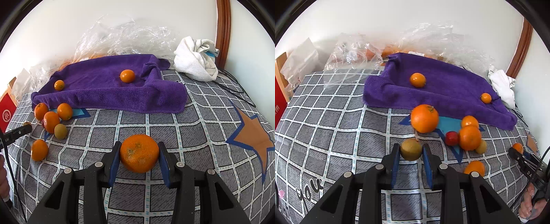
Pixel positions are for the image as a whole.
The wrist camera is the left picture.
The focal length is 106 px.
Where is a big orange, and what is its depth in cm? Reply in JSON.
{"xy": [139, 153], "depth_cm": 9.2}
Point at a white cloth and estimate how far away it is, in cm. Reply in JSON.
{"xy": [196, 58], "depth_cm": 20.1}
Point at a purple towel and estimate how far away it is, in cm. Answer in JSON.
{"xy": [106, 89], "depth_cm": 16.0}
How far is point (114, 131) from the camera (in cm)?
14.9
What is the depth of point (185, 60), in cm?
22.7
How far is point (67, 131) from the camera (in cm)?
14.7
